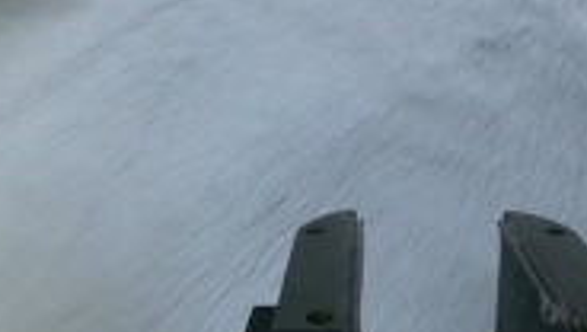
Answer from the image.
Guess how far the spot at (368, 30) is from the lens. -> 265 mm
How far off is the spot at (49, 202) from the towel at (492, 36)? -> 164 mm
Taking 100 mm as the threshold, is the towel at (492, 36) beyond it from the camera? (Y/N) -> Y
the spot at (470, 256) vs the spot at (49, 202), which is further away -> the spot at (49, 202)
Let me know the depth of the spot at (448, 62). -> 240 mm
